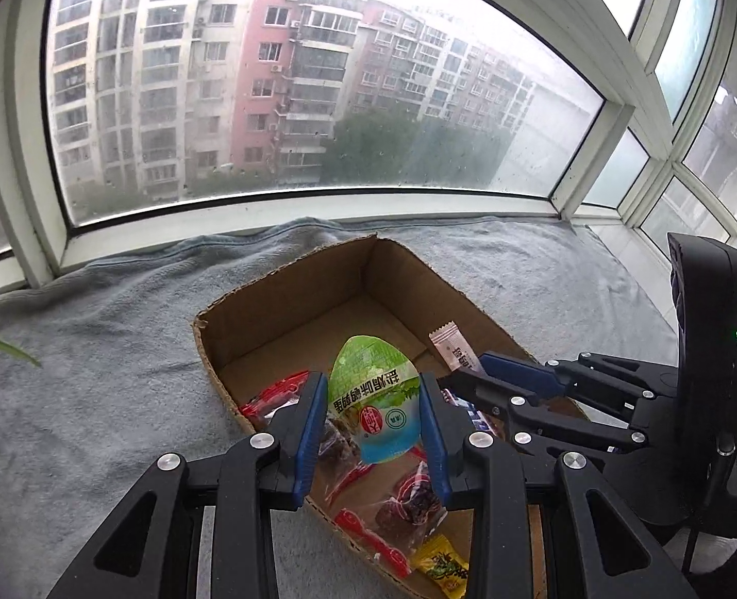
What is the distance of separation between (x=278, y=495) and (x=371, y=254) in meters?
0.22

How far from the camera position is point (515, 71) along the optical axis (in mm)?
313

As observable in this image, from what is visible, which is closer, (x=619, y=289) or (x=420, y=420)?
(x=420, y=420)

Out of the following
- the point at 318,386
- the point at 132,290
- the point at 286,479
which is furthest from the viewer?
the point at 132,290

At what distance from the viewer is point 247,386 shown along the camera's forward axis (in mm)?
199

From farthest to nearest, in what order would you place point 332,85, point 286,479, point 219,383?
point 332,85
point 219,383
point 286,479

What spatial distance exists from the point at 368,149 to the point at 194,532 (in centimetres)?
36.5

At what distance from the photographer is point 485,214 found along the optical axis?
18.41 inches

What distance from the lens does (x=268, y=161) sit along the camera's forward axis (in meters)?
0.29

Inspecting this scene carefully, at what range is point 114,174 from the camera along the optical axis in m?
0.20

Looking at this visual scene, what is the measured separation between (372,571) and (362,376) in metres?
0.14

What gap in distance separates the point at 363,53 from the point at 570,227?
0.60 meters

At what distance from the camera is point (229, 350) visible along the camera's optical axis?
0.20 meters

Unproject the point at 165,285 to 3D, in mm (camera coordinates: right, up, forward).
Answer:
(-175, 12, 233)

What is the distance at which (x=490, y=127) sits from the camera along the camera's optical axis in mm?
383

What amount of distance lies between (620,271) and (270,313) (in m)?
0.73

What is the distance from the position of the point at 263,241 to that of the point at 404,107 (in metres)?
0.21

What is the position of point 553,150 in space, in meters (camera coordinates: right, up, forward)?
(0.356, 0.287, 0.486)

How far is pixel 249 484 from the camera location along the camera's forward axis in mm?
60

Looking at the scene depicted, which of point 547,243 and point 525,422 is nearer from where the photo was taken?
point 525,422

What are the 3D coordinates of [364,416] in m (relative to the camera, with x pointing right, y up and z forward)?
(-0.002, -0.042, 0.110)

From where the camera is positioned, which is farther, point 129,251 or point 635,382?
point 129,251

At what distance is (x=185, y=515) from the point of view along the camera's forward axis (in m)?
0.05
